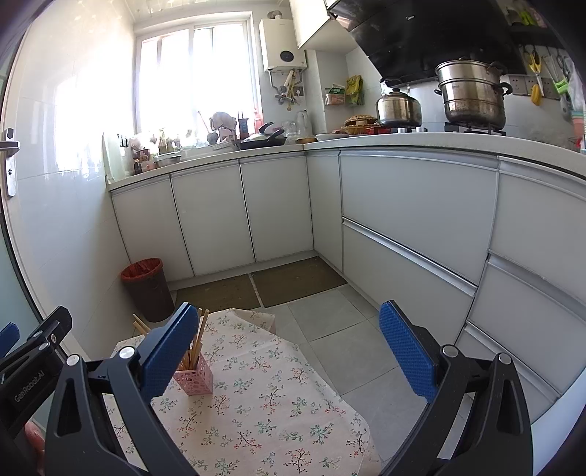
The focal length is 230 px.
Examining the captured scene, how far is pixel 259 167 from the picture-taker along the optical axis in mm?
1241

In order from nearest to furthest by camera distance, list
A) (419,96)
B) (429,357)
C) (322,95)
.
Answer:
(429,357), (419,96), (322,95)

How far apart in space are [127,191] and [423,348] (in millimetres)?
1404

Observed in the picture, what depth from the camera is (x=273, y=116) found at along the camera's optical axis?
1.651 metres

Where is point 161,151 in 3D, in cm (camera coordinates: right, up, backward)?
(-101.2, 71.4, -148.2)

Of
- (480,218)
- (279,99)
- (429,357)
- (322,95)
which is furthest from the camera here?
(279,99)

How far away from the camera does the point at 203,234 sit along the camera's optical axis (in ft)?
4.155

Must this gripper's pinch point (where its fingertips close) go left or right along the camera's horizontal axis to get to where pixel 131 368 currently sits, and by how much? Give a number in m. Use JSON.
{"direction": "left", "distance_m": 0.058}

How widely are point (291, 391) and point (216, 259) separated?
105.5 cm

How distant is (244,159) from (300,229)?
56.5cm

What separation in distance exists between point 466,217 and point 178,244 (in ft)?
4.485

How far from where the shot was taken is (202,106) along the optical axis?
5.037 feet

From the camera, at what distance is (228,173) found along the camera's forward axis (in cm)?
119.6

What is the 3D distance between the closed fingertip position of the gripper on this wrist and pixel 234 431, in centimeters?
42.4

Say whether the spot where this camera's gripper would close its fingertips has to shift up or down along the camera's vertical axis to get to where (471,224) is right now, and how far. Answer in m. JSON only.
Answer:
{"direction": "up", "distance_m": 0.079}

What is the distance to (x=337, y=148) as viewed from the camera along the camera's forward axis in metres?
0.958

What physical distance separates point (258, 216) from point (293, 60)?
1.317m

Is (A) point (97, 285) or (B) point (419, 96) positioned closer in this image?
(A) point (97, 285)

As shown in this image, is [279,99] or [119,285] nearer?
[119,285]

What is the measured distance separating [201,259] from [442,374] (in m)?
1.394

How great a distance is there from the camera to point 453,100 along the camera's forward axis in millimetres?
479

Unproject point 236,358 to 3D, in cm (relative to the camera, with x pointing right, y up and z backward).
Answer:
(-14.0, -31.3, -53.4)

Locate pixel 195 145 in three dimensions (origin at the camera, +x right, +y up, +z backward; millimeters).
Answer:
(-761, 777, -1594)

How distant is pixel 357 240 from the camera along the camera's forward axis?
986 millimetres

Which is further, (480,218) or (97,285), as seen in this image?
(97,285)

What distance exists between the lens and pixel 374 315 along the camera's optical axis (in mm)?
976

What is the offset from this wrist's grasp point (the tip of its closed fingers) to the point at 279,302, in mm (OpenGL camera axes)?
(-51, -286, -1043)
